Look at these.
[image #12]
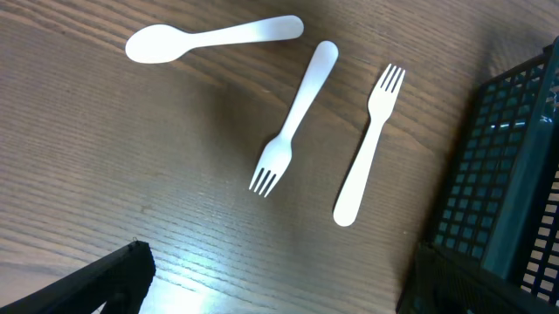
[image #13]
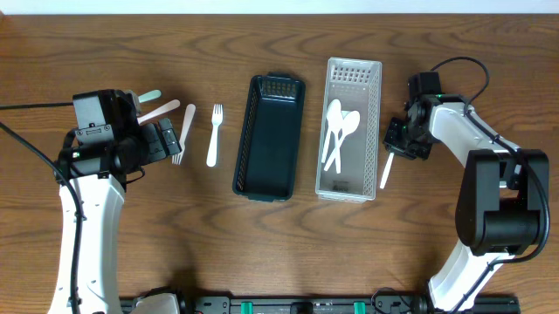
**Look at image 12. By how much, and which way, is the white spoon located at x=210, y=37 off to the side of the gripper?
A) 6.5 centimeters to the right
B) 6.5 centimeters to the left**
B

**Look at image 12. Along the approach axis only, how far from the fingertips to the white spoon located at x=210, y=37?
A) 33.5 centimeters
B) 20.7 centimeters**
B

